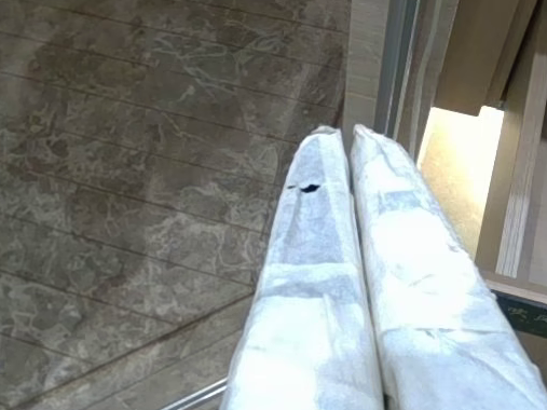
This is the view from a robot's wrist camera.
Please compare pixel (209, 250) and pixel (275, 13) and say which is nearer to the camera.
Pixel (209, 250).
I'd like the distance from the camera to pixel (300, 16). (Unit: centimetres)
110.8 centimeters.
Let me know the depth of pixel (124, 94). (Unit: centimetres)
103.1 centimeters.
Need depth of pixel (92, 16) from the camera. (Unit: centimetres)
111.1 centimeters.
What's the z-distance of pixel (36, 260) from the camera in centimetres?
89.5 centimeters.
